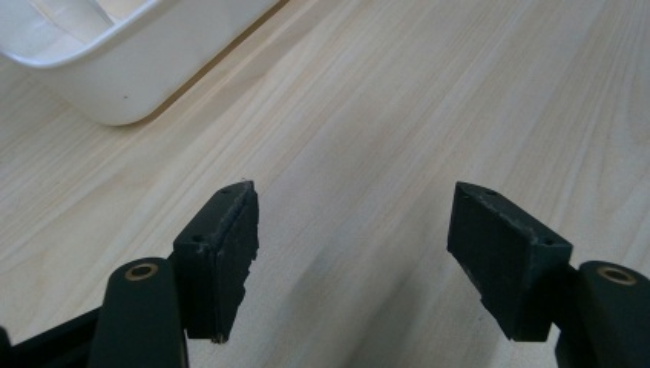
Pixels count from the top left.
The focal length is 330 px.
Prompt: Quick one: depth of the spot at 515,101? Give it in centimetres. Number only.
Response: 15.6

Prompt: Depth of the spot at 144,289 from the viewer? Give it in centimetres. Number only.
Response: 6.1

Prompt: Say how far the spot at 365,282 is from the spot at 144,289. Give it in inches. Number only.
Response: 3.3

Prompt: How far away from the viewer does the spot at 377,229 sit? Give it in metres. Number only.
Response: 0.135

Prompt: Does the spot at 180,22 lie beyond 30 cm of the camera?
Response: nope

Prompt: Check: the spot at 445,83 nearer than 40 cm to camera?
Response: yep

